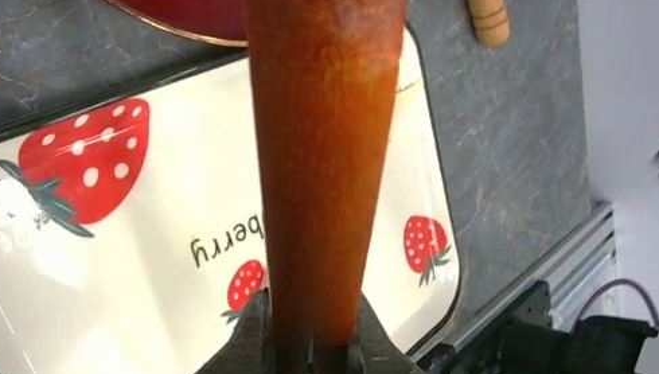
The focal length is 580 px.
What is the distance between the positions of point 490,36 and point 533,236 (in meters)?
0.231

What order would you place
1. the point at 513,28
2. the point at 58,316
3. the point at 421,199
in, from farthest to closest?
the point at 513,28 → the point at 421,199 → the point at 58,316

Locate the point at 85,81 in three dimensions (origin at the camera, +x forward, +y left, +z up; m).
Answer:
(0.295, 0.122, 0.053)

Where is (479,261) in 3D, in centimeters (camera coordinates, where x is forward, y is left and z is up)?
(56.3, -14.5, -7.3)

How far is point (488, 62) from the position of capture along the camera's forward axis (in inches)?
21.88

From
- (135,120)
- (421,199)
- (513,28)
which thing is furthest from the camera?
(513,28)

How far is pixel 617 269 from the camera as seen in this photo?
2.670ft

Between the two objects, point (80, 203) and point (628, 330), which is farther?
point (628, 330)

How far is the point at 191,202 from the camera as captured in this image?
13.24 inches

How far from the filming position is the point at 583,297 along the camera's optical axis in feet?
2.410

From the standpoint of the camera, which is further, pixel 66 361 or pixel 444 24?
pixel 444 24

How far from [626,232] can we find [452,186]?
395mm

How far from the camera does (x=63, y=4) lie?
0.940ft

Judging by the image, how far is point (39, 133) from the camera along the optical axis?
10.53 inches

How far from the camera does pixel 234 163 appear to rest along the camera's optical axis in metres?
0.356

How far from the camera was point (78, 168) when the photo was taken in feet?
0.950

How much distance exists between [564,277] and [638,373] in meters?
0.238

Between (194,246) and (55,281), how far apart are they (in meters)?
0.080

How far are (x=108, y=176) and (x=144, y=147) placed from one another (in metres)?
0.026

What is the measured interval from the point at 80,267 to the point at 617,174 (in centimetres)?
69.1

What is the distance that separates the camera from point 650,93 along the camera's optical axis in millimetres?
697

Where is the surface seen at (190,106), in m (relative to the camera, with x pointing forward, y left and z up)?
(0.333, 0.079, 0.045)

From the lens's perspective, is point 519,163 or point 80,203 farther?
point 519,163
